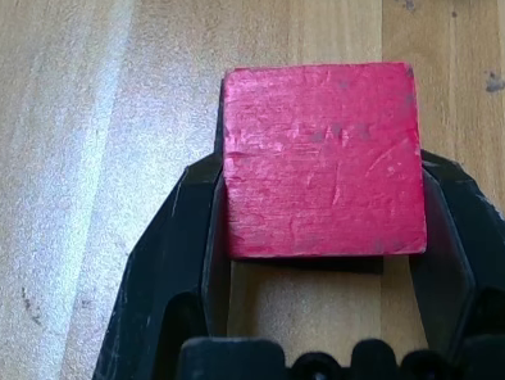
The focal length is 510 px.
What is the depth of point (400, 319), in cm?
13.1
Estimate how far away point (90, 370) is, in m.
0.13
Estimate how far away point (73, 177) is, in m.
0.15
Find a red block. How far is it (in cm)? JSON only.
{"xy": [323, 155], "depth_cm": 10.9}
